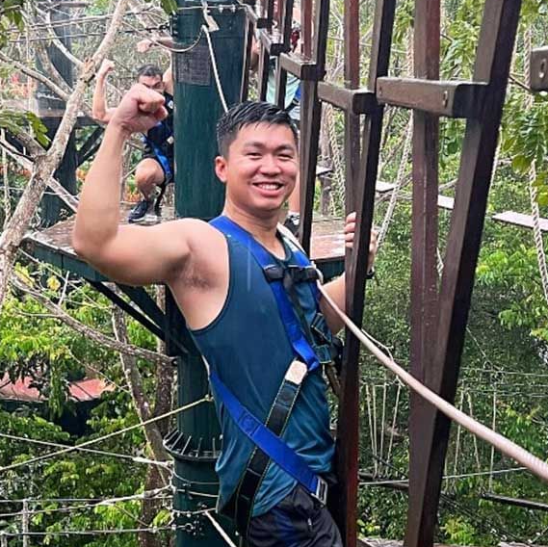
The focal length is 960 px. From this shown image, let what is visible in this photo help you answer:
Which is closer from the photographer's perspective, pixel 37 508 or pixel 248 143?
pixel 248 143

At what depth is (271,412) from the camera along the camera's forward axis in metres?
2.48

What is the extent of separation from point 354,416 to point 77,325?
4.68 meters

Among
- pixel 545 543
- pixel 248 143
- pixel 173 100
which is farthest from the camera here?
pixel 545 543

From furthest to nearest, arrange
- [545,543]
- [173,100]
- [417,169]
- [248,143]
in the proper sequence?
[545,543]
[173,100]
[248,143]
[417,169]

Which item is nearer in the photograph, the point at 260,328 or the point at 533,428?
the point at 260,328

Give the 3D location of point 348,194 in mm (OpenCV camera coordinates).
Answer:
(238, -254, 3100)

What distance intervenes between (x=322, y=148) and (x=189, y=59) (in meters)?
5.53

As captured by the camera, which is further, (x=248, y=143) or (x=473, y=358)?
(x=473, y=358)

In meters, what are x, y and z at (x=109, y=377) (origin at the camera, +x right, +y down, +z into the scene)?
(-1.80, 1.15, 10.56)

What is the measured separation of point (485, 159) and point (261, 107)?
0.97m

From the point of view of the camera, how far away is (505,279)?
9.82m

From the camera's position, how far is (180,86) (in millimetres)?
4526

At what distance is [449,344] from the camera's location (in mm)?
1917

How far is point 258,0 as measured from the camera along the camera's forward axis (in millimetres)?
4655

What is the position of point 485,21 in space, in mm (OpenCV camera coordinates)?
(375, -445, 1720)

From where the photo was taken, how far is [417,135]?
217 cm

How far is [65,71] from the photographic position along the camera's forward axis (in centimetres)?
1082

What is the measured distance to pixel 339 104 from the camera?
8.81 ft

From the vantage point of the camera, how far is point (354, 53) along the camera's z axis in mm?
2881

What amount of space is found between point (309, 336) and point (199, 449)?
213 centimetres

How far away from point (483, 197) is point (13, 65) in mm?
6006

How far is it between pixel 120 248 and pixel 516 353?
28.5 ft
